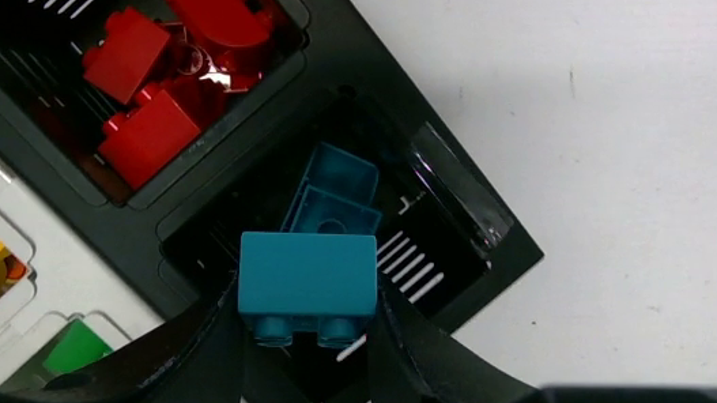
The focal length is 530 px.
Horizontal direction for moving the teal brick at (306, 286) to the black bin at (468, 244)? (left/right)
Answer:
right
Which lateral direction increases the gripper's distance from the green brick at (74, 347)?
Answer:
right
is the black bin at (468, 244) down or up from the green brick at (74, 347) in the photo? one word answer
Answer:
up
